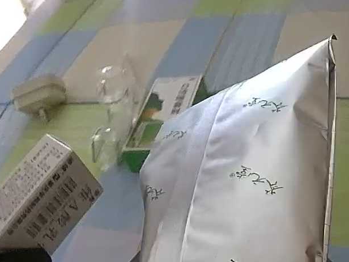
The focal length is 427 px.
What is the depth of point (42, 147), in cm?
22.1
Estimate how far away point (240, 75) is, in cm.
47.2
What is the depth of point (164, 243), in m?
0.11
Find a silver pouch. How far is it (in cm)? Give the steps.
Location: (244, 195)
Opposite edges: (142, 204), (331, 208)
Apparent size = sqrt((331 - 142)^2 + (208 - 204)^2) = 189 px
Real size ≈ 5.5 cm
Distance from the camera = focal length * real size / apparent size = 427 * 5.5 / 189 = 12.4 cm
